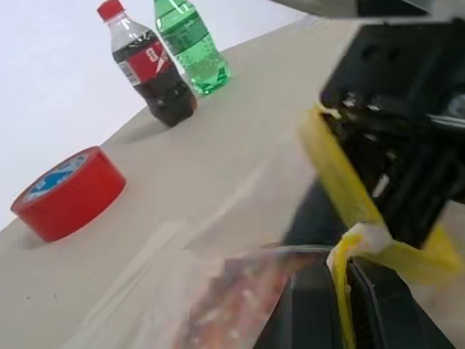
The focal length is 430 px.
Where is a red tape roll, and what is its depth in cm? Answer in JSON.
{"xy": [71, 194], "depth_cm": 44.7}
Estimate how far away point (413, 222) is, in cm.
13.2
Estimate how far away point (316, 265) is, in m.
0.088
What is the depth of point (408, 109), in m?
0.115
